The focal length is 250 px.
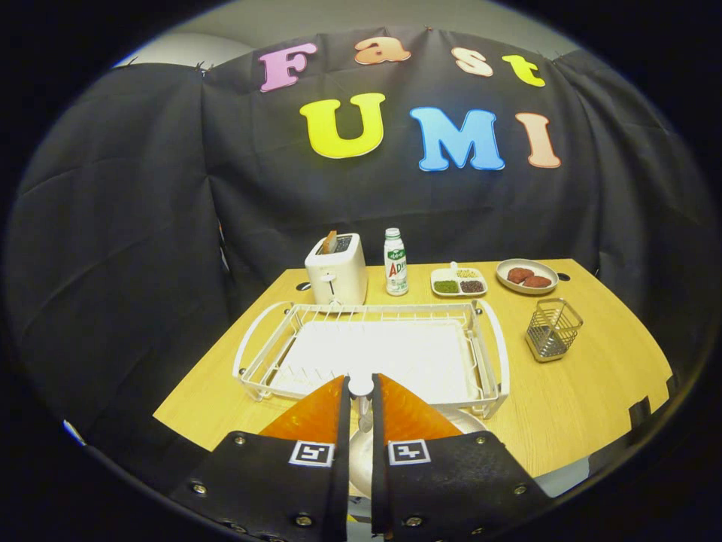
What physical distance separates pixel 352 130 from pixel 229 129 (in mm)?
535

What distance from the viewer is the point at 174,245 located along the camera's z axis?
729 millimetres

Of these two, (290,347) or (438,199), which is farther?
(438,199)

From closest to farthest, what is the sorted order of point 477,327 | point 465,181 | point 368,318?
point 477,327
point 368,318
point 465,181

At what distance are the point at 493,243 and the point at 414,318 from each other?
2.016 ft

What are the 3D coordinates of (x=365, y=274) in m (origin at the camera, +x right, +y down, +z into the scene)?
(0.014, 0.011, 0.724)

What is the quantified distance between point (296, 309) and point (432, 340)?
30.6cm

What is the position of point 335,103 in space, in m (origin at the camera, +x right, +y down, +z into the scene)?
(-0.101, -0.729, 0.721)

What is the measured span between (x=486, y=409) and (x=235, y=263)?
1111 mm

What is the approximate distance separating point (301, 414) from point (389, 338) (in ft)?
1.372

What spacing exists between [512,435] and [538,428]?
0.144ft

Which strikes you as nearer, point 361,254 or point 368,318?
point 368,318

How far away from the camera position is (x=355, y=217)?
915 millimetres

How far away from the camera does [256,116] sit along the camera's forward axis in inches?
29.21

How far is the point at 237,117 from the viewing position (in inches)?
29.11

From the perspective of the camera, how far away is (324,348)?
0.480 metres

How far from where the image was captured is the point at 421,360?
0.411 meters

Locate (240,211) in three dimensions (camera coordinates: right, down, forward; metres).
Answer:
(-0.505, -0.292, 0.920)

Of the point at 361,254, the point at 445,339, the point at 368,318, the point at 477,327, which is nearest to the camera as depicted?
the point at 477,327

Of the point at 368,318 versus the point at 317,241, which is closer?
the point at 368,318

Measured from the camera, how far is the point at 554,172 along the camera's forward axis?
0.728 m

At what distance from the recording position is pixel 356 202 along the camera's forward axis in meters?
0.888

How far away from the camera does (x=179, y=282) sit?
0.756 m
